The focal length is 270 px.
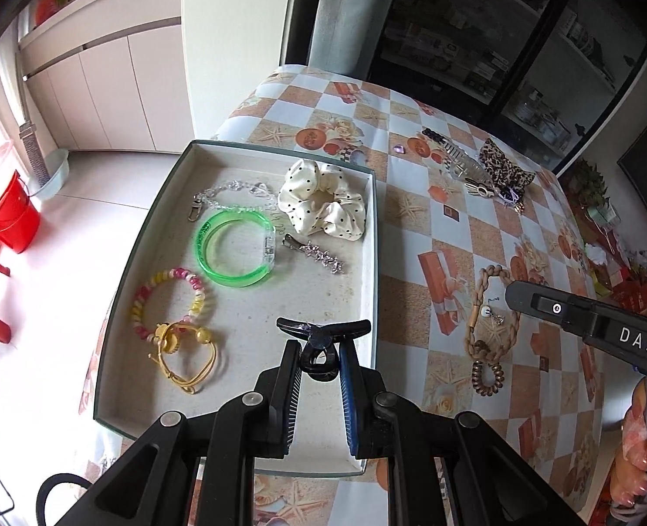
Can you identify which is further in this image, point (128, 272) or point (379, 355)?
point (379, 355)

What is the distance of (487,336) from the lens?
25.7 cm

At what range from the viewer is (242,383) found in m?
0.191

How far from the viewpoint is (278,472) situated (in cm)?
14.1

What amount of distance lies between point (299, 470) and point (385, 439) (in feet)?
0.435

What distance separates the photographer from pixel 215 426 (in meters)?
0.062

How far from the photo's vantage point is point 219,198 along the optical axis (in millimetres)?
264

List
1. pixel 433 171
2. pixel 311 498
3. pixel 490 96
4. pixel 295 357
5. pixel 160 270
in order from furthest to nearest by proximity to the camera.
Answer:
1. pixel 490 96
2. pixel 433 171
3. pixel 160 270
4. pixel 311 498
5. pixel 295 357

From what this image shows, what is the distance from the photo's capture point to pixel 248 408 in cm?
7.2

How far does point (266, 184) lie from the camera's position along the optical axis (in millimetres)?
285

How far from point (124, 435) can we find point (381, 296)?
25.7 centimetres

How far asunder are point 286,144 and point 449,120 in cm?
38.2

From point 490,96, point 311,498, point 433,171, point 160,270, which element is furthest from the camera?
point 490,96

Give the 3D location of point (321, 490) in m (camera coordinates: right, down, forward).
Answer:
(-0.001, 0.188, 0.164)

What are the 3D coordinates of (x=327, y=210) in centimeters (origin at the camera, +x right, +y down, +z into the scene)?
(0.4, -5.1, 25.6)

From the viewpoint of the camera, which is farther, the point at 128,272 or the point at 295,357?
the point at 128,272

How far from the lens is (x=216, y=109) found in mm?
612

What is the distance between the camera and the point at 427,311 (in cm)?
25.7

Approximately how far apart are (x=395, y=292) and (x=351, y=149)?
20.9cm

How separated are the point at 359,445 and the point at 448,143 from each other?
1.494 ft

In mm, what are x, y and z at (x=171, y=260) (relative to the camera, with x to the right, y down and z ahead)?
(-143, -4, 224)

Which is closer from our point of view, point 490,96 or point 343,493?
point 343,493

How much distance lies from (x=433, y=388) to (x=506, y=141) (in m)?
1.079
